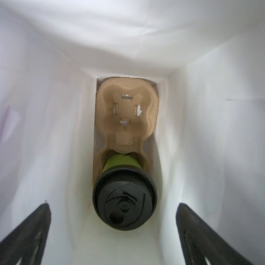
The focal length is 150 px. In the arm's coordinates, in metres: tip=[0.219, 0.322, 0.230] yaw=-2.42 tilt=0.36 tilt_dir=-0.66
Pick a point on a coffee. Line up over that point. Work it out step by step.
Coffee: pixel (124, 201)
Where the gripper would land: (117, 145)
Offset right in the picture ≈ 0.011 m
Offset up in the picture ≈ -0.050 m
Picture right, in the arm's axes = (cos(yaw), sin(yaw)) = (cos(-2.42), sin(-2.42)) = (-0.751, -0.661)
Picture up, in the arm's axes = (-sin(yaw), cos(yaw)) = (0.661, -0.751)
Move = offset right × picture right + offset up × picture up = 0.011 × (-0.751, -0.661) + (-0.050) × (0.661, -0.751) = (-0.041, 0.030) m
New position = tip + move = (0.219, 0.322) + (-0.041, 0.030) = (0.178, 0.352) m
Distance to move = √((-0.041)² + 0.030²) = 0.051 m
Lined up to begin with (within 0.02 m)? 0.051 ≥ 0.02, so no
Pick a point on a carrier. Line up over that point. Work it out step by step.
Carrier: pixel (126, 107)
Where the gripper would land: (117, 145)
Offset right in the picture ≈ 0.015 m
Offset up in the picture ≈ 0.064 m
Picture right, in the arm's axes = (cos(yaw), sin(yaw)) = (cos(-2.42), sin(-2.42)) = (-0.751, -0.661)
Picture up, in the arm's axes = (-sin(yaw), cos(yaw)) = (0.661, -0.751)
Move = offset right × picture right + offset up × picture up = 0.015 × (-0.751, -0.661) + 0.064 × (0.661, -0.751) = (0.031, -0.058) m
New position = tip + move = (0.219, 0.322) + (0.031, -0.058) = (0.250, 0.264) m
Distance to move = √(0.031² + (-0.058)²) = 0.066 m
Lined up to begin with (within 0.02 m)? 0.066 ≥ 0.02, so no
